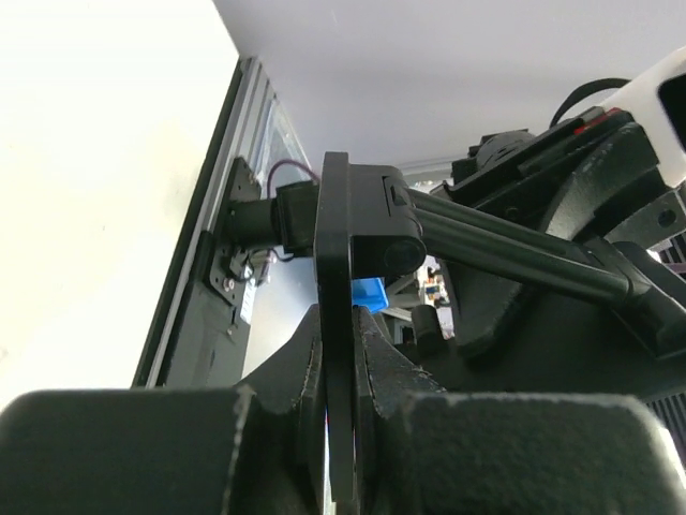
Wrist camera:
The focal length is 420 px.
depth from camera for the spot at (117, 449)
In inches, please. ~1.2 in.
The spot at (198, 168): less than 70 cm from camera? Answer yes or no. Yes.
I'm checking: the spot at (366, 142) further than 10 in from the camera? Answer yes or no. Yes.
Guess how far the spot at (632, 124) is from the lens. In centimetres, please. ~18.2 cm.
